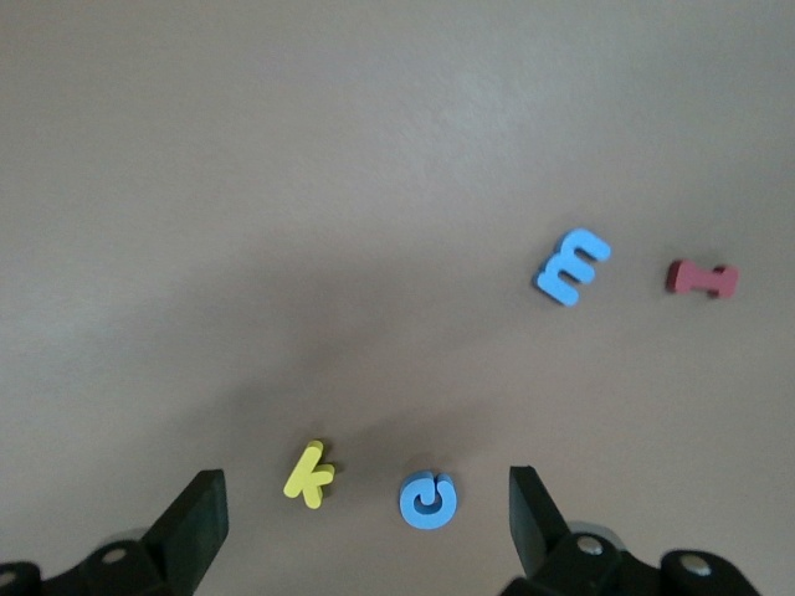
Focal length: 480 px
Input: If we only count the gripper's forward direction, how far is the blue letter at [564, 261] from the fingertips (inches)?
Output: about 3.3 in
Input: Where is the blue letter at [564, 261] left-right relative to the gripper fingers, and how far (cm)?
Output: right 9.4 cm
